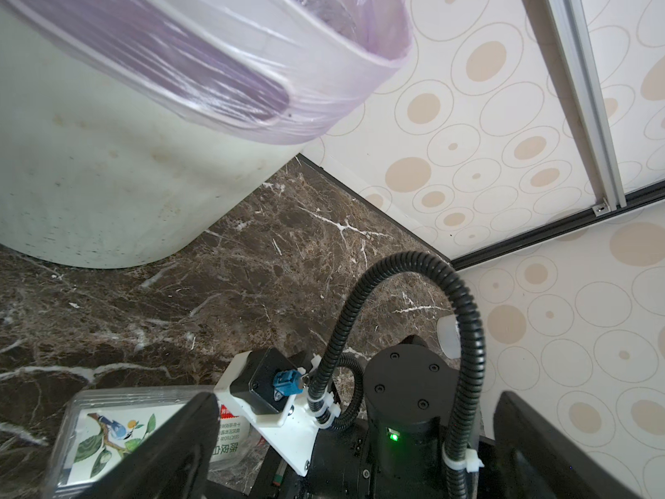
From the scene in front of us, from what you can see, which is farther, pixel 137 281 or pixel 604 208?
pixel 604 208

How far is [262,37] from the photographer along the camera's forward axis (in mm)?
93

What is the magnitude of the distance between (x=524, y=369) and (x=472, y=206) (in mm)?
429

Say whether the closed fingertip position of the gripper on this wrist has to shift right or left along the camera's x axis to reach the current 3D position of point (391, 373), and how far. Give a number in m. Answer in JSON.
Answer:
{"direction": "right", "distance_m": 0.032}

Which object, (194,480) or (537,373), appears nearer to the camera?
(194,480)

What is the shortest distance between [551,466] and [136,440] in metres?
0.303

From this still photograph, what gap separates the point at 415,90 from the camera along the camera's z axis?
465 millimetres

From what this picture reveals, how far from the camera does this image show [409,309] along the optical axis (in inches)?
24.42

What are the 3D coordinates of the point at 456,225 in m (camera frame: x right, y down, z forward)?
(0.359, -0.064, 0.774)

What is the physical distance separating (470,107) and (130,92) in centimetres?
52.7

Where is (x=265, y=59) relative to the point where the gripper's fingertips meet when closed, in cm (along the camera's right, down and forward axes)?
(-3.0, -11.3, 0.7)

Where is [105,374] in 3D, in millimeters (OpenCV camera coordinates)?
(-196, 102, 260)

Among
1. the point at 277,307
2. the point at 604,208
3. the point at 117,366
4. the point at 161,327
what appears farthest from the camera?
the point at 604,208

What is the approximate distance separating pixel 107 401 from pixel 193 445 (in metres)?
0.230

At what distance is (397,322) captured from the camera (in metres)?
0.570

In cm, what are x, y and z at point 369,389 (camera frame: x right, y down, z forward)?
(2.3, 8.1, 17.1)

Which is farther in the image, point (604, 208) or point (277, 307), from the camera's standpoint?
point (604, 208)

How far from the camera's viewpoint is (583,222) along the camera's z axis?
2.229ft

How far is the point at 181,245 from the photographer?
300 mm

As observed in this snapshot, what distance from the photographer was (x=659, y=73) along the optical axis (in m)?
0.401

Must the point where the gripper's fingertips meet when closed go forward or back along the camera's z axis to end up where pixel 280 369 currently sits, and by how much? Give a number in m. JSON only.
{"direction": "forward", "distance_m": 0.108}

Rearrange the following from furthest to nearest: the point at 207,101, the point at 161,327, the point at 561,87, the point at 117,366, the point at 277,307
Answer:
the point at 561,87 → the point at 277,307 → the point at 161,327 → the point at 117,366 → the point at 207,101

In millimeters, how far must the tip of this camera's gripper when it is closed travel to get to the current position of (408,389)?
86

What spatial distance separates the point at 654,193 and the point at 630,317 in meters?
0.275

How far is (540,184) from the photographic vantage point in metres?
0.621

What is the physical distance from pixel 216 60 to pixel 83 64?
1.70 inches

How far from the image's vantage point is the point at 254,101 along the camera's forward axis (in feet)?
0.388
